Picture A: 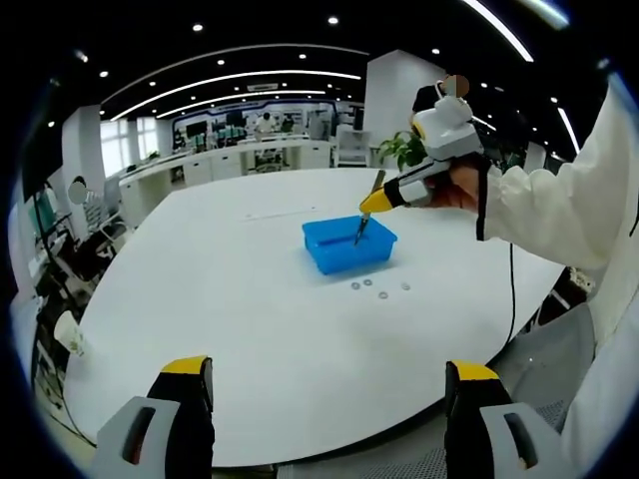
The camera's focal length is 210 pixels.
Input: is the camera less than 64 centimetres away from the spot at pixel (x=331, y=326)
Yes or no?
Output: Yes.
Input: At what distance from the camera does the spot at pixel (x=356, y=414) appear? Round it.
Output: 19 centimetres or so.
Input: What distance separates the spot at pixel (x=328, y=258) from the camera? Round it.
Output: About 37 centimetres from the camera.
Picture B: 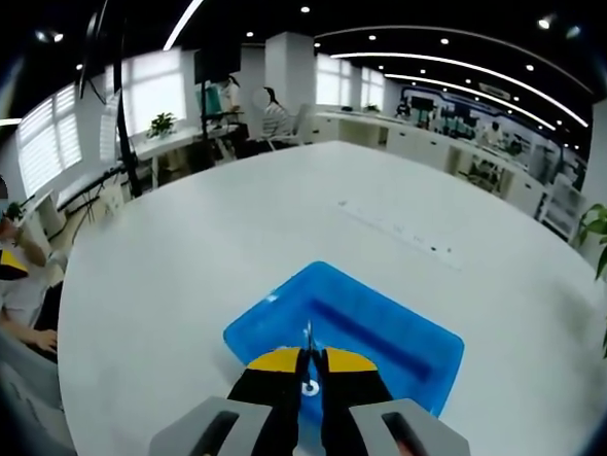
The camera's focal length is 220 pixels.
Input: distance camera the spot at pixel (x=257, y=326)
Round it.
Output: 17 centimetres.
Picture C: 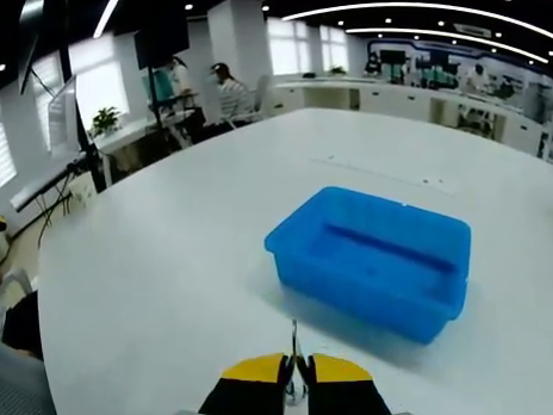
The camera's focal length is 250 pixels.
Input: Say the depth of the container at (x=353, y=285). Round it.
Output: Estimated at 18 centimetres.
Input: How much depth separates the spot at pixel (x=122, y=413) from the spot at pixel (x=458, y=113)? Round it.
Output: Roughly 290 centimetres.
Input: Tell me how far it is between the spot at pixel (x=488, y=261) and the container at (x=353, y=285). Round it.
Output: Close to 19 centimetres.
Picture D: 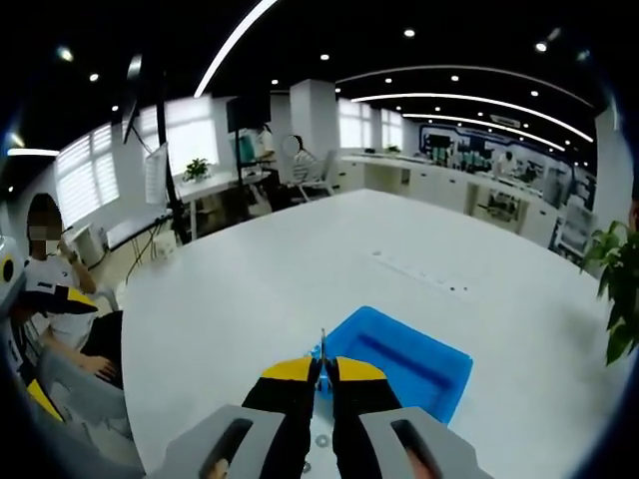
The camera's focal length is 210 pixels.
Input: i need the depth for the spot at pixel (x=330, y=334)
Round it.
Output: Estimated at 24 centimetres.
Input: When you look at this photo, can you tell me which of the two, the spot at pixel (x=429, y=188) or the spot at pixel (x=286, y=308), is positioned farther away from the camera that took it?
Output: Probably the spot at pixel (x=429, y=188).
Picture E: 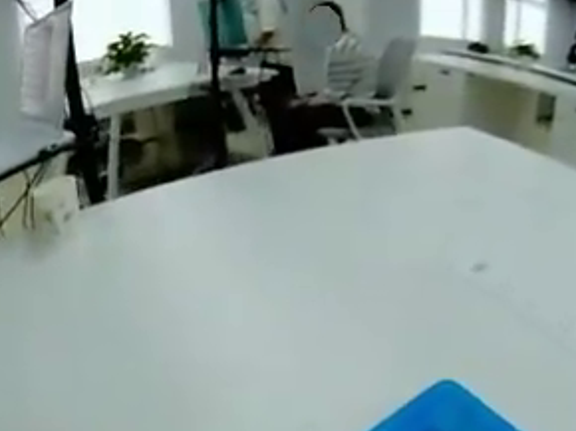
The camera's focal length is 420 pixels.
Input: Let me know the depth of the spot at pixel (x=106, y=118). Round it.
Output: That's 195 centimetres.
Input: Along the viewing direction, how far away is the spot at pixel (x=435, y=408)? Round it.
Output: It's about 25 centimetres away.
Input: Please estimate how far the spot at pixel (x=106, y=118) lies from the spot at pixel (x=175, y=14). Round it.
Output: Roughly 237 centimetres.
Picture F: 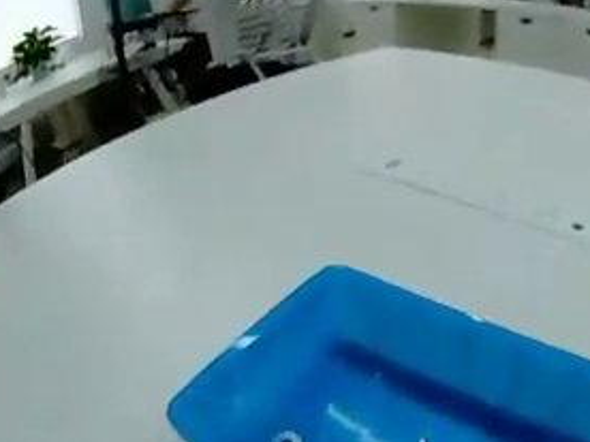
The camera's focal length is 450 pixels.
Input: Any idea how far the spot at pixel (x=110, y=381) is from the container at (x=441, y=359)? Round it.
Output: 21 centimetres or so.
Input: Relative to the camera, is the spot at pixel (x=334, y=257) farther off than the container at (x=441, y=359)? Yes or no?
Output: Yes.
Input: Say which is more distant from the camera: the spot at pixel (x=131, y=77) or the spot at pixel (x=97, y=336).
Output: Farther: the spot at pixel (x=131, y=77)
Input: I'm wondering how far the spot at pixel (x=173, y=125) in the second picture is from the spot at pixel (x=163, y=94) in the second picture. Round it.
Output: They're about 118 centimetres apart.
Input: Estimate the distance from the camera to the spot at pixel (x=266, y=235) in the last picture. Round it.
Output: Roughly 38 centimetres.
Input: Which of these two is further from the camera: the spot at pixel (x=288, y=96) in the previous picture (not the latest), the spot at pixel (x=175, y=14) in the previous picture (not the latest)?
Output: The spot at pixel (x=175, y=14) in the previous picture (not the latest) is the more distant one.
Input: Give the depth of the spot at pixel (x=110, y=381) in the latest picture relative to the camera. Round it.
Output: It's roughly 27 centimetres from the lens.
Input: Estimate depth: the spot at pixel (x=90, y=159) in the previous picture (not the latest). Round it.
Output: Maybe 84 centimetres.
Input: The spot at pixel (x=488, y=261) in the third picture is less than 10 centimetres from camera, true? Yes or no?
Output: No.
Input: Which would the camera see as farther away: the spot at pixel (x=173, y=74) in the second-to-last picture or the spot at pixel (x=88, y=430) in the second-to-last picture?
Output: I think the spot at pixel (x=173, y=74) in the second-to-last picture.
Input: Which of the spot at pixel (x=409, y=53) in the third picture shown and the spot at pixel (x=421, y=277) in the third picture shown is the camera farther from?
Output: I think the spot at pixel (x=409, y=53) in the third picture shown.
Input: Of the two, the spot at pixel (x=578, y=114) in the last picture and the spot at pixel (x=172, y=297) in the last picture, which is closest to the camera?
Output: The spot at pixel (x=172, y=297) in the last picture is closest.
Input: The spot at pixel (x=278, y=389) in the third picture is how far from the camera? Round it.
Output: Estimated at 7 centimetres.
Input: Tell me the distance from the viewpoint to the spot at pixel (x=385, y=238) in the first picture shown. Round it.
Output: Roughly 44 centimetres from the viewpoint.
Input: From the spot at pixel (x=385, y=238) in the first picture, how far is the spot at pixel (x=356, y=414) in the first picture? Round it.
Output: Approximately 35 centimetres.
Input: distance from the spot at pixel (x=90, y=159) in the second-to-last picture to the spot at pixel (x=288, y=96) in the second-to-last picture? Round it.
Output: About 170 centimetres apart.
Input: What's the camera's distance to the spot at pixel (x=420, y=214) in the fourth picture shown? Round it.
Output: Somewhere near 74 centimetres.
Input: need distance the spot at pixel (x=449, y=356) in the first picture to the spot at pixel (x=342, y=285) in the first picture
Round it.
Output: Straight line: 22 centimetres.
